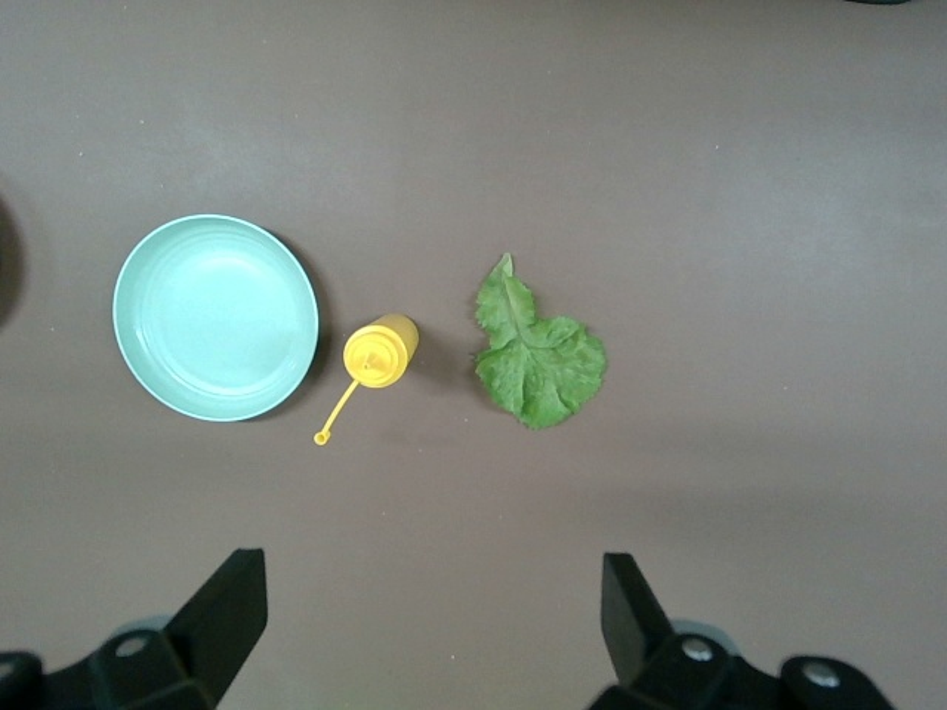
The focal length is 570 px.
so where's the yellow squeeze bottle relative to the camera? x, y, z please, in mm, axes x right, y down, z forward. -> (-69, -5, 419)
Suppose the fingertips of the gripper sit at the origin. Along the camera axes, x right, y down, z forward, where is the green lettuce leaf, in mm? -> (68, -57, 395)
